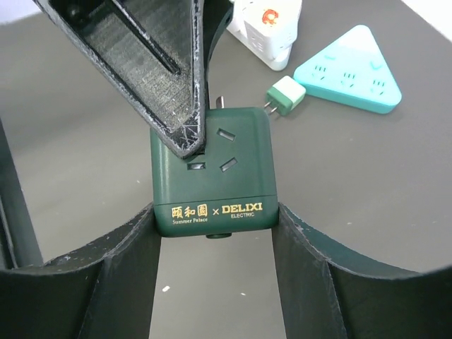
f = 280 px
**Question:** From the wrist camera's view, on which side of the gripper, right or left, could another object sit without sharing the white power strip @ (x=264, y=25)'s side? Answer in JSON.
**Answer:** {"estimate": "left"}

**Question:** If a left-to-right scan line sweeps across the photo, does it pass the gripper before or after the white power strip @ (x=264, y=25)? Answer in JSON.
**Answer:** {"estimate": "before"}

**Question:** Which has less clearance from the photo's bottom edge, the white power strip @ (x=264, y=25) or the dark green cube plug @ (x=217, y=192)? Answer in JSON.
**Answer:** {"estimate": "the dark green cube plug"}

